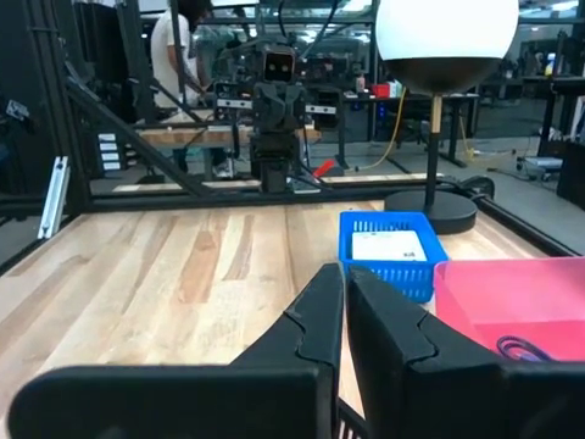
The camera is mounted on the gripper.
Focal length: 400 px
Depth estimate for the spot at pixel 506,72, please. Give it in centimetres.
435.0 centimetres
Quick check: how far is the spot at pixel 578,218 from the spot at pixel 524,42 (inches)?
92.0 inches
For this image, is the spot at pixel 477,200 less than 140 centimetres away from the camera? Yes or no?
yes
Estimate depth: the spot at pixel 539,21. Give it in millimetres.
4073 millimetres
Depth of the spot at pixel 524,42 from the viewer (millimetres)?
4189 millimetres
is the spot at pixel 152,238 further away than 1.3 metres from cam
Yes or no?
no
